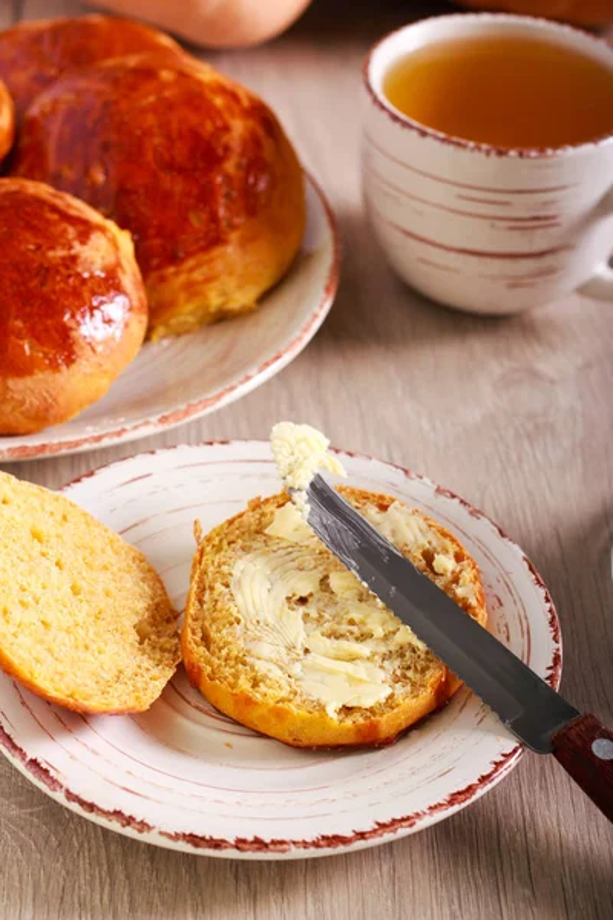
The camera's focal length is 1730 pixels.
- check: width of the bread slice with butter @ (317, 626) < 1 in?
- no
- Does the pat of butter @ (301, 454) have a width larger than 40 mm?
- no
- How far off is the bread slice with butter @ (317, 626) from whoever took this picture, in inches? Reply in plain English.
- The range from the camera to the bread slice with butter @ (317, 626) is 20.6 in.
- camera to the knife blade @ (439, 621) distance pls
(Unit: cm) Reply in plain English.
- Seen from the camera, the knife blade @ (439, 621) lies at a depth of 51.6 cm.
